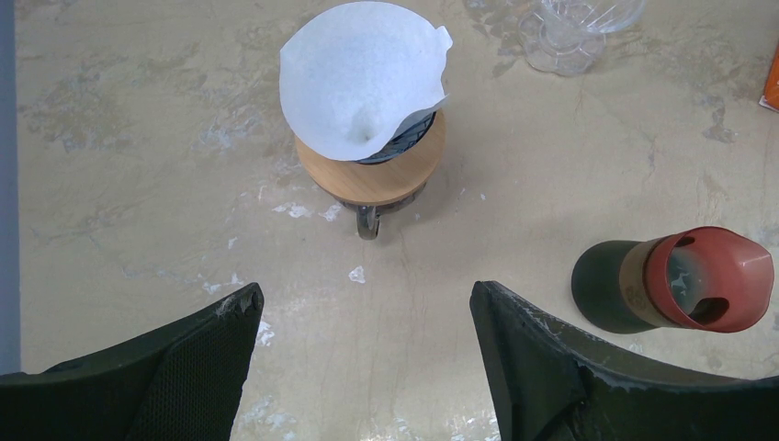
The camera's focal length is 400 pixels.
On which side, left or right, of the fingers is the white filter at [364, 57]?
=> Left, judging by the image.
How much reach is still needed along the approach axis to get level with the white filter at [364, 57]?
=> 18.8 cm.
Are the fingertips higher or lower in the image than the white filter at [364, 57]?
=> In the image, the fingertips appear lower than the white filter at [364, 57].
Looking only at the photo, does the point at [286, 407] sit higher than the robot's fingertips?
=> No.
